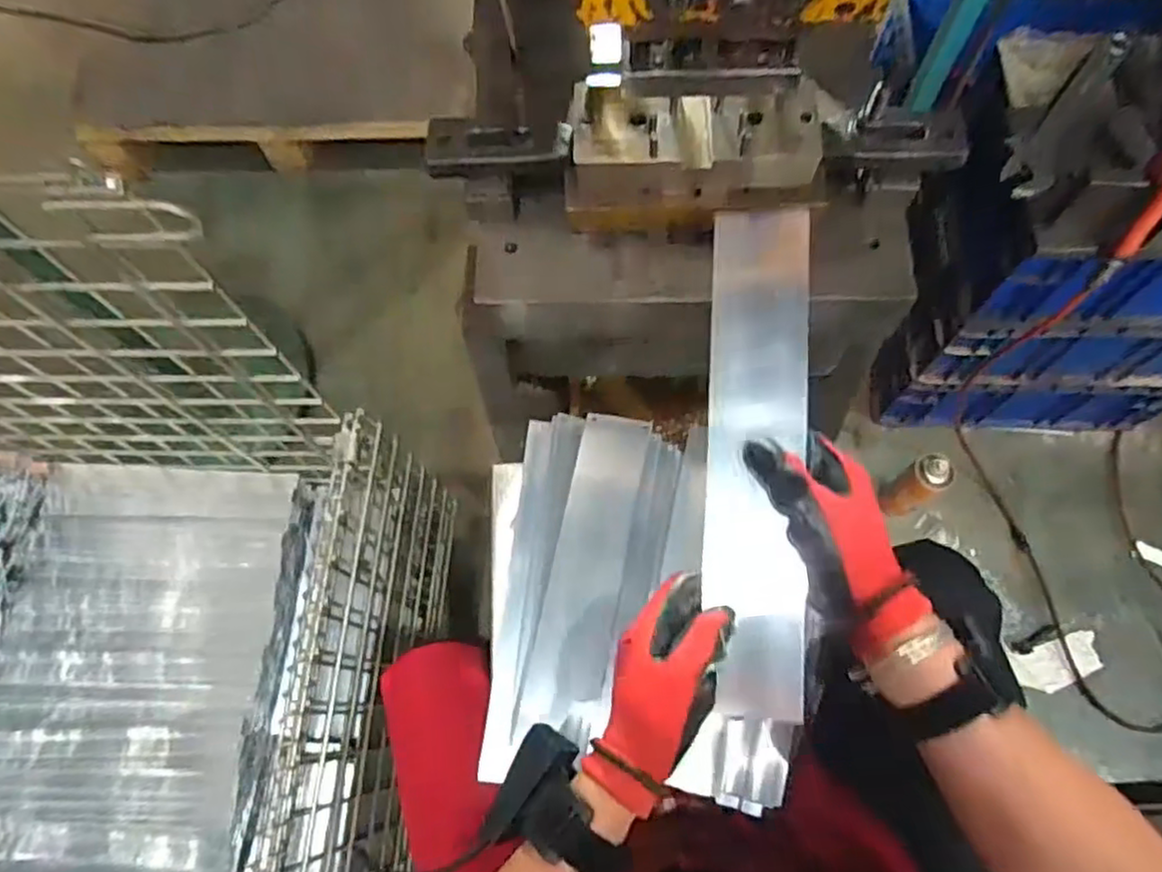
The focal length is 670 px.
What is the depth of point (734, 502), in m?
0.426
